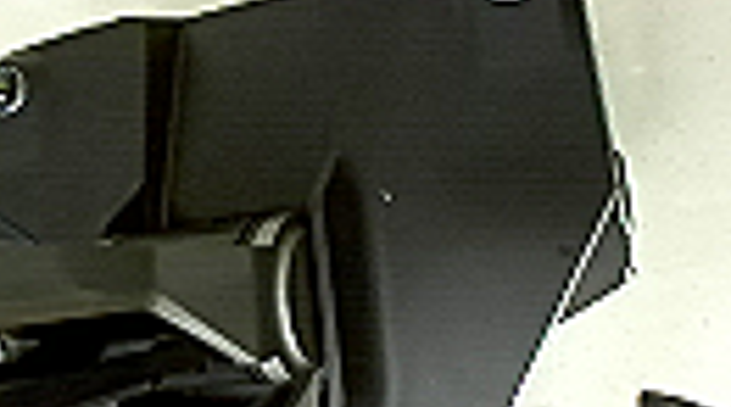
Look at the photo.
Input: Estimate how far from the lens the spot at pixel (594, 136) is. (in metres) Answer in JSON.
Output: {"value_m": 0.374}
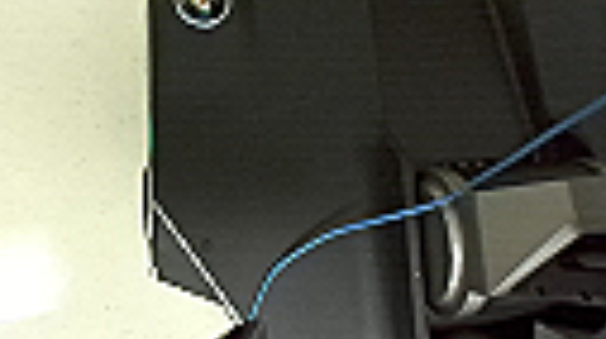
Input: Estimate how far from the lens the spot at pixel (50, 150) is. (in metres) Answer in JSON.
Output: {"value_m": 0.663}
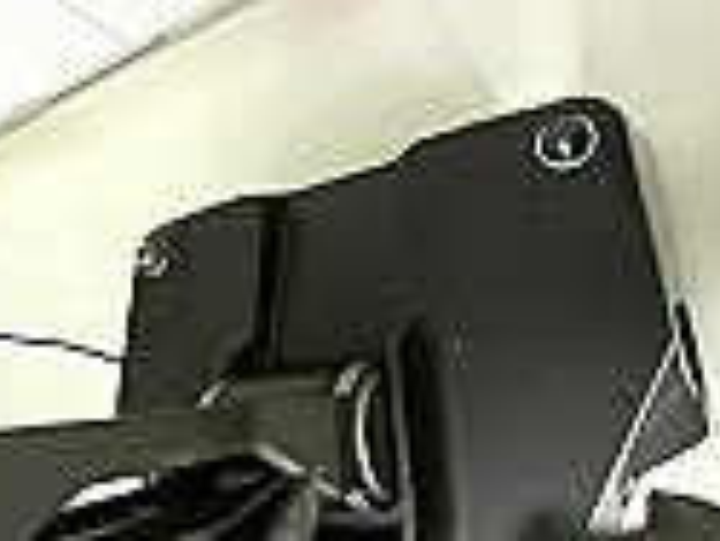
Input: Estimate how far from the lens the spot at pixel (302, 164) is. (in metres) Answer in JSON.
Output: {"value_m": 0.965}
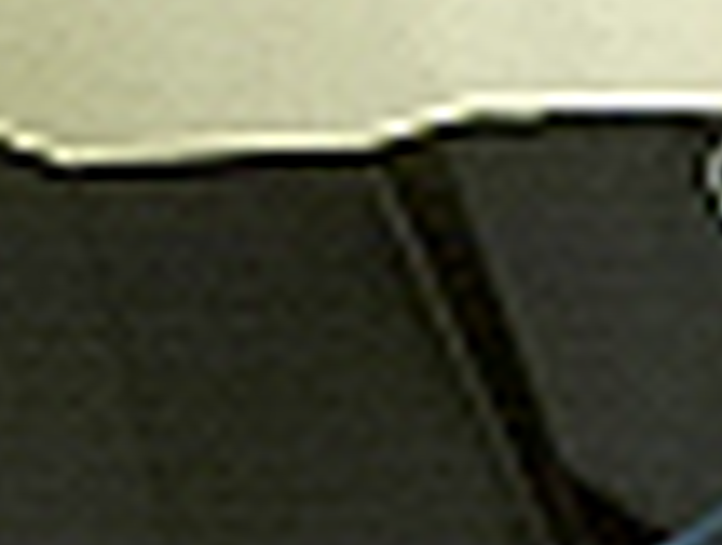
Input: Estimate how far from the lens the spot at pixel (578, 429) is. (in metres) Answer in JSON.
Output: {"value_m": 0.565}
